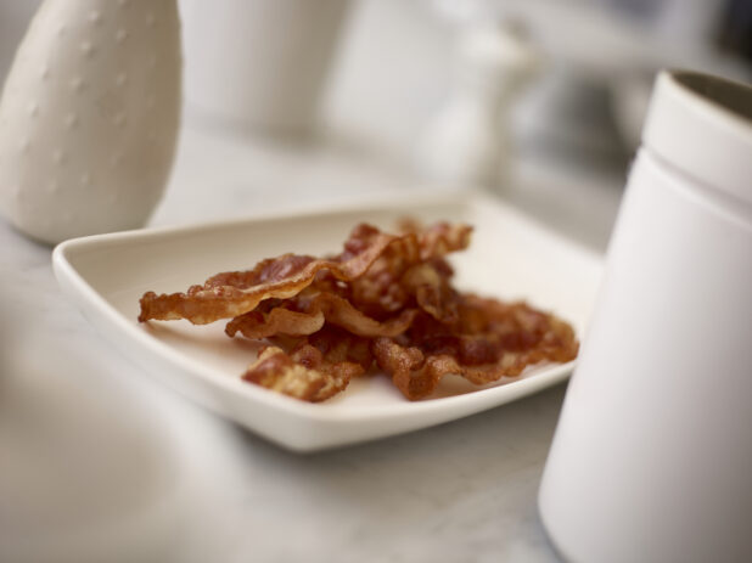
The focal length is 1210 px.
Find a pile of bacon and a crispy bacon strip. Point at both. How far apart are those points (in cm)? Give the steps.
Pile of bacon: pixel (369, 317), depth ~ 51.6 cm
Crispy bacon strip: pixel (290, 275), depth ~ 51.5 cm
Difference across the image ~ 3.8 cm
Depth difference = 51.6 - 51.5 = 0.1 cm
Distance = sqrt(difference across the image**2 + depth difference**2) = sqrt(3.8**2 + 0.1**2) = 3.8 cm
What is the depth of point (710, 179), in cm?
37.5
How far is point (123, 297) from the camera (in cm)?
50.9
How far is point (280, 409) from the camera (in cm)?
42.2
